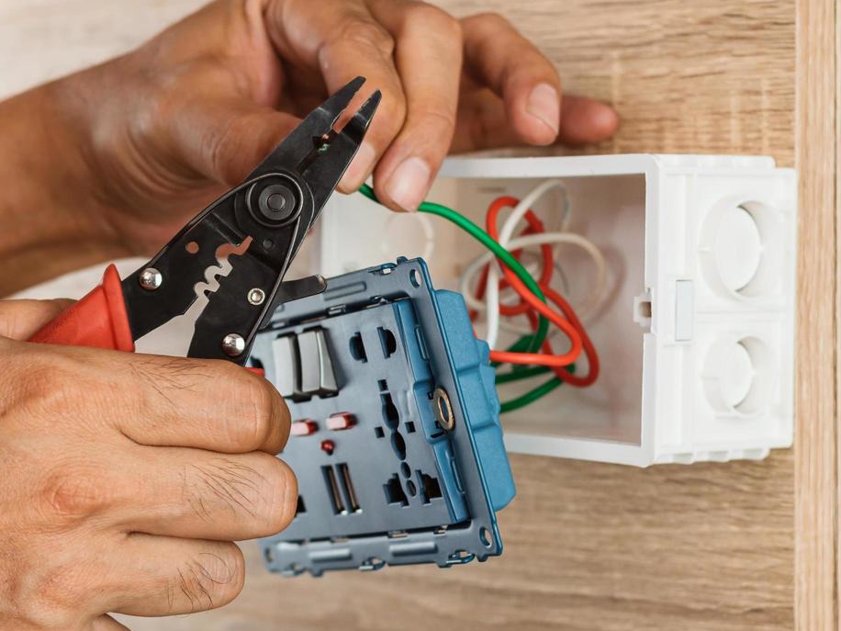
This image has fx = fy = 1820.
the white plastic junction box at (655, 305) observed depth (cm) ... 41.4
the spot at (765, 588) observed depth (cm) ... 43.4
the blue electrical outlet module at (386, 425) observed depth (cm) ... 41.7
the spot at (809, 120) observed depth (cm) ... 42.8
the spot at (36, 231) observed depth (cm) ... 53.7
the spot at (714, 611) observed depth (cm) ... 44.4
